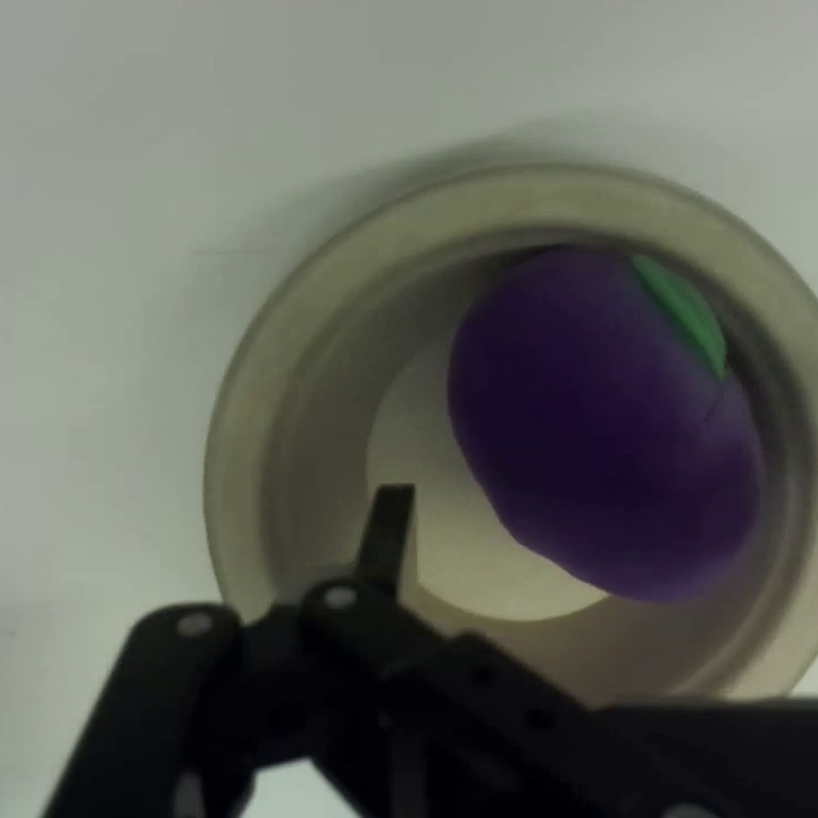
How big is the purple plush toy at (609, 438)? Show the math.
Physical span ~ 8.1 cm
Edge pixels: (536, 255), (674, 598)
Span in the image = sqrt((674 - 536)**2 + (598 - 255)**2) = 370 px
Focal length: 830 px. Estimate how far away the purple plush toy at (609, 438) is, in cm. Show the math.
Depth = focal length * physical span / span in the image = 830 * 8.1 / 370 = 18.2 cm
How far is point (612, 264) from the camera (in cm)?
18.3
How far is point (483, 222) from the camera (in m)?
0.182
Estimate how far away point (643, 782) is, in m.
0.074
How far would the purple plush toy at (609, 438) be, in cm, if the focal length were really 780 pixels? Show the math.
Depth = focal length * physical span / span in the image = 780 * 8.1 / 370 = 17.1 cm
